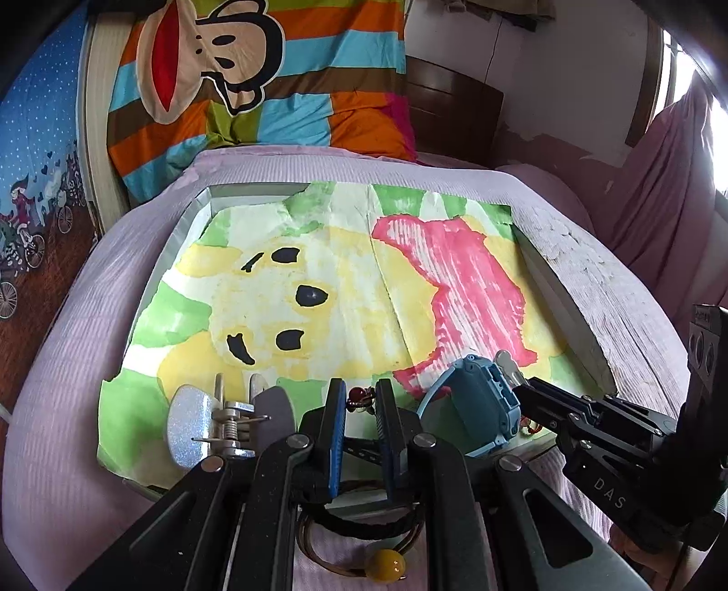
The distance between the lens and the spot at pixel (316,128) is 86.5cm.
The distance from the camera to the spot at pixel (290,218) exceeds that to the spot at pixel (352,462) by 10.8cm.
Taking depth into account, the spot at pixel (352,462) and the spot at pixel (533,166) are 128.7cm apart.
Of the spot at pixel (459,162) and the spot at pixel (516,293), the shallower in depth is the spot at pixel (516,293).
The actual distance between the spot at pixel (459,162) and the spot at pixel (316,128) is close to 83.3cm.
Ranking the spot at pixel (533,166) and the spot at pixel (223,228) by depth, the farther comes out as the spot at pixel (533,166).
